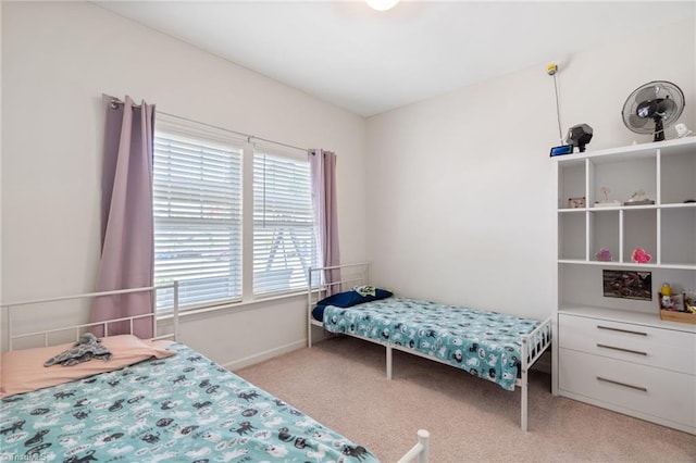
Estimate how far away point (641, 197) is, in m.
2.282
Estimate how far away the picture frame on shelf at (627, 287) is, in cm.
239.6
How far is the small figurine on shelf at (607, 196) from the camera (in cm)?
235.2
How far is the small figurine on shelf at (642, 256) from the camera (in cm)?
213.1
